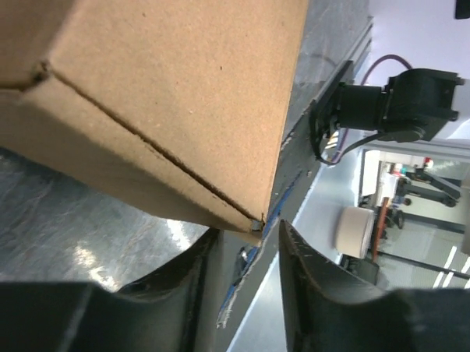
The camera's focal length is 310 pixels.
**Question:** Distance, please: fingertips to the box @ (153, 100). Answer in inches.
**Answer:** 3.4

